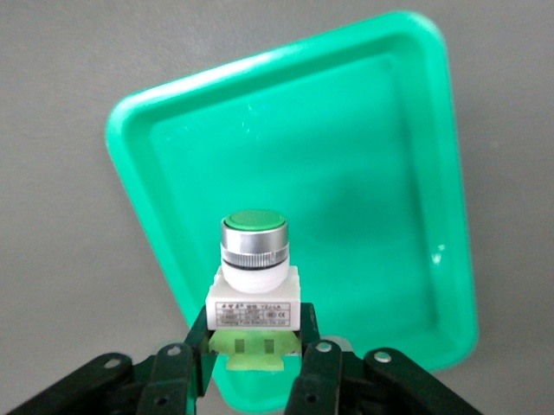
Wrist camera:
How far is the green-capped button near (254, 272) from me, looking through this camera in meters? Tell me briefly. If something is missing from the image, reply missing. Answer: Relative to the camera, the green-capped button near (254, 272) sits at a depth of 0.133 m.
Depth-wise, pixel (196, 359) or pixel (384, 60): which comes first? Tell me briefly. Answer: Weighing pixel (196, 359) against pixel (384, 60) for camera distance, the nearer is pixel (196, 359).
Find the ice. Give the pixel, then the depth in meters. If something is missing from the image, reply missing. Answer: missing
